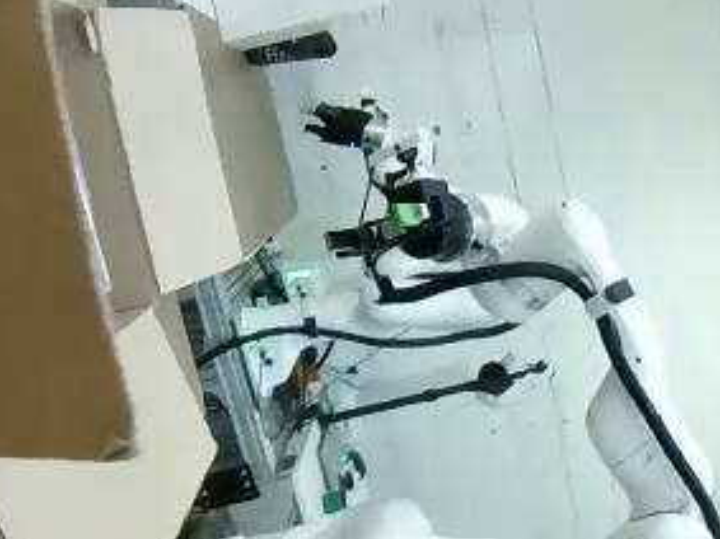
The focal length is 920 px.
Can you tell me which is farther away, point (36, 197) or point (571, 339)?
point (571, 339)
Could you estimate how far point (700, 29) is from the camera? In m, please.
3.31
how far between point (571, 339) and point (418, 36)
In m, please.
1.28
